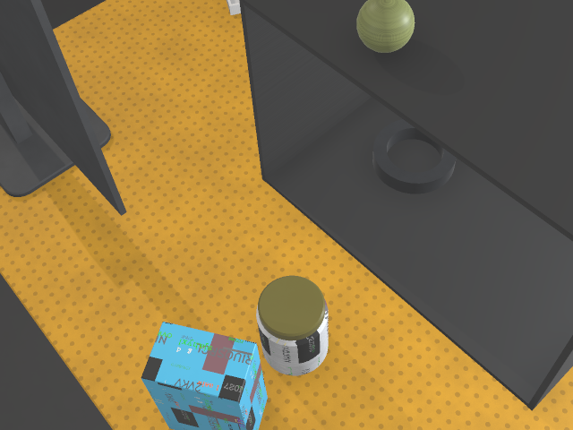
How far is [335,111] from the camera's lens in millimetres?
1049

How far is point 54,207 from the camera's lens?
1027mm

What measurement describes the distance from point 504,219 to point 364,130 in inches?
9.09

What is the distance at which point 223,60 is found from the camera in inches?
45.87

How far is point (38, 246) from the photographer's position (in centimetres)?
99.3

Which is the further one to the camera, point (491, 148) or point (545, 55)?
point (545, 55)

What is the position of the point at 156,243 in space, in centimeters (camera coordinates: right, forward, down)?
(-17.1, 98.7, 3.7)

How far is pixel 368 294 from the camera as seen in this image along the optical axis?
36.65 inches

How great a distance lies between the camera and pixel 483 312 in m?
0.90

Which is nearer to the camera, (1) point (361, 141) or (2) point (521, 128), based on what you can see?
(2) point (521, 128)

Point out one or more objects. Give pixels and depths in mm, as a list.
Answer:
- box (205,380): 716 mm
- jar (293,325): 792 mm
- ball (385,24): 675 mm

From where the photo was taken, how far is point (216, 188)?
1031mm

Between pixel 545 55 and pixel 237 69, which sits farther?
pixel 237 69

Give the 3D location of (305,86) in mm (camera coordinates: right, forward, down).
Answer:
(24, 954, -163)

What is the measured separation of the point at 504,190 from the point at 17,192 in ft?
2.24

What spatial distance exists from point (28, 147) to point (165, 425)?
463mm

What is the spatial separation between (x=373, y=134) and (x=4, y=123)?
0.52 metres

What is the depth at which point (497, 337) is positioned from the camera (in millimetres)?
884
